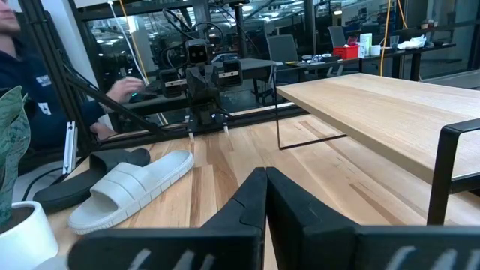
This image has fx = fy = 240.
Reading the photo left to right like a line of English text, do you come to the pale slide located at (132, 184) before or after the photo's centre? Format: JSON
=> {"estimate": "before"}
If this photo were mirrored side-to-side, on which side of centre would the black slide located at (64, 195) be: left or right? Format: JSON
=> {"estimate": "right"}
